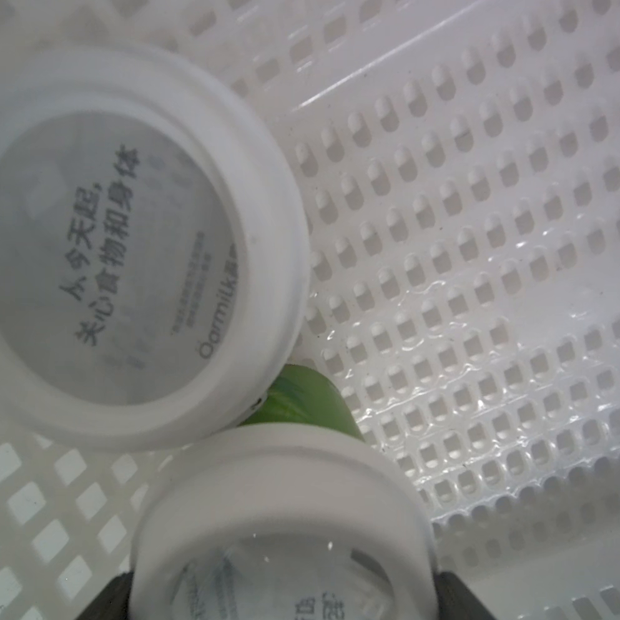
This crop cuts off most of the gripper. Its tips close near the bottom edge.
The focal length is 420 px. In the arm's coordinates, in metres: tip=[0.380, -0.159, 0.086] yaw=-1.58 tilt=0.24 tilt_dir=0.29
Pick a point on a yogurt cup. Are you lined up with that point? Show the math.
Yogurt cup: pixel (283, 595)
Spot straight below the gripper: (287, 592)
Gap right in the picture ≈ 0.000 m
Gap up in the picture ≈ 0.008 m
Picture right, in the arm's axes = (cos(yaw), sin(yaw)) = (cos(-1.58), sin(-1.58)) = (-0.009, -1.000)
Picture up, in the arm's axes = (-sin(yaw), cos(yaw)) = (1.000, -0.009)
Move = gap right × picture right + gap up × picture up = 0.000 × (-0.009, -1.000) + 0.008 × (1.000, -0.009) = (0.008, 0.000) m
Target = tip + move = (0.380, -0.159) + (0.008, 0.000) = (0.388, -0.159) m
Length of the move = √(0.008² + 0.000²) = 0.008 m
Lined up (within 0.02 m)? 0.008 < 0.02, so yes
